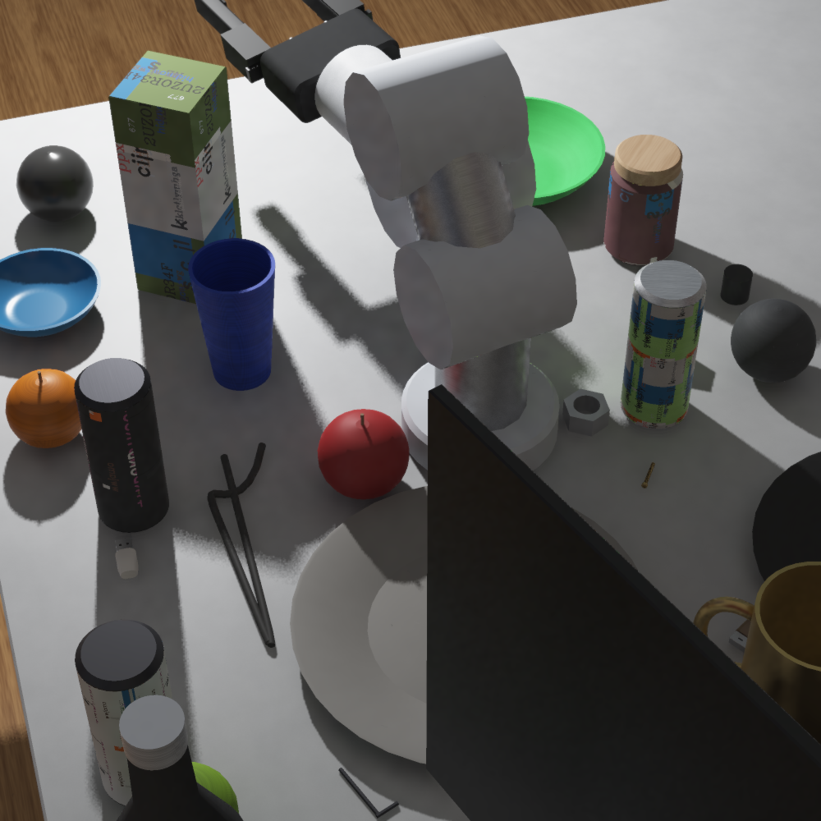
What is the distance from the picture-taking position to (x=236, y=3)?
3.04m

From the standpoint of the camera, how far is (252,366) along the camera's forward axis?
1366 millimetres

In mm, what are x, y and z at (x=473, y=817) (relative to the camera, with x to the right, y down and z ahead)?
(37, 237, 1009)

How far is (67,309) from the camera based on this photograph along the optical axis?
144.9 centimetres

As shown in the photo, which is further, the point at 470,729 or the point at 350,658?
the point at 350,658

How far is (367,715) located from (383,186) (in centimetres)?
36.8

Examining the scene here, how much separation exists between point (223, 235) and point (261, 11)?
5.487 feet

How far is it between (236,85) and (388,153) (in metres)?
0.54

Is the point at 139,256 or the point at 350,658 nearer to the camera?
the point at 350,658

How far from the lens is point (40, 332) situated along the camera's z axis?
4.595 ft

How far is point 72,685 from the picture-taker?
46.48 inches

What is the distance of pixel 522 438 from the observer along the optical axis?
1.30m

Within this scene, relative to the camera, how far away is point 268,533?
1.28 m

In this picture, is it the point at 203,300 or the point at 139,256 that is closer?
the point at 203,300

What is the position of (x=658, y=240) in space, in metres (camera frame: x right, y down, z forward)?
(0.210, -0.144, 1.468)

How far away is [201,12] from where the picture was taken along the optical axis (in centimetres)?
150.7

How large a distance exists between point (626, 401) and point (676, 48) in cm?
53.4

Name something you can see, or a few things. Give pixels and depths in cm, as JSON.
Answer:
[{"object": "mug", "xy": [791, 630], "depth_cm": 116.2}, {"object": "bowl", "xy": [45, 291], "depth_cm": 146.6}]
